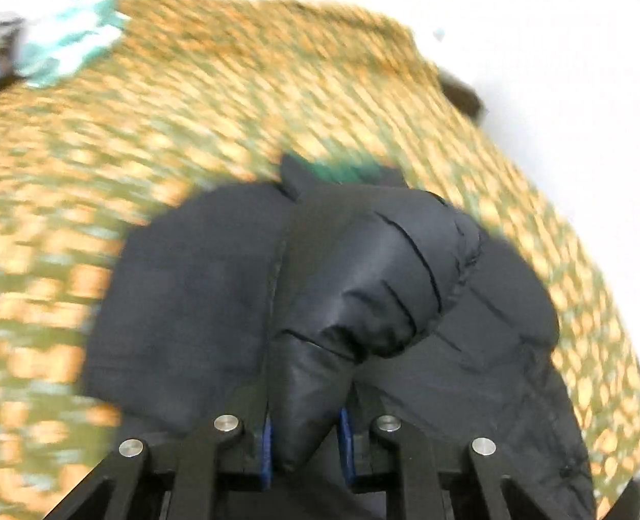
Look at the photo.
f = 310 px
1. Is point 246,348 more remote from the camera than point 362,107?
No
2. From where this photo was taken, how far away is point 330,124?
Around 63.1 centimetres
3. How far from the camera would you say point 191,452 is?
Around 5.9 centimetres
